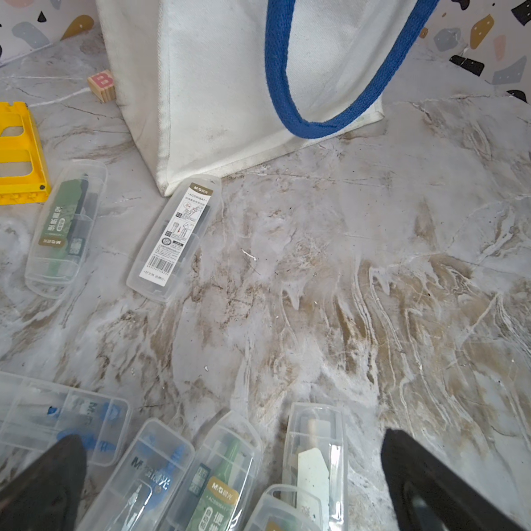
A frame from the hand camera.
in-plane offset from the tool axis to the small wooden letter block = Left by 16.0 centimetres / up by 11.8 centimetres.
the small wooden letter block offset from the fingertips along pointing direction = 35.9 centimetres.
